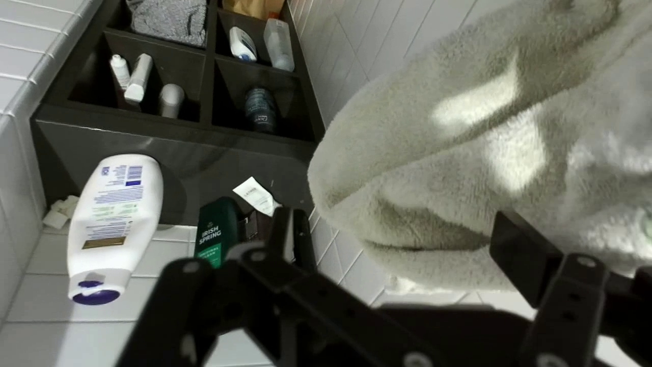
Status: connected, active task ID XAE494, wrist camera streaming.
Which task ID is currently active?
XAE494
Which of the towel at <449, 153> and the point at <30, 16> is the camera farther from?
I think the point at <30, 16>.
How far is it from the point at <575, 15> over to the point at <275, 124>? [centimetres]
My estimate is 63.5 centimeters.
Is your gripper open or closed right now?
It is open.
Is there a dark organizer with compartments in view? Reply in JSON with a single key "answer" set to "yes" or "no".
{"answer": "yes"}
The point at <346, 140> and the point at <332, 298>: which is further from the camera?
The point at <346, 140>, I'd say.
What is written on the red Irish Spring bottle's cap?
The Irish Spring bottle is dark green, not red, and no writing can be made out on its cap.
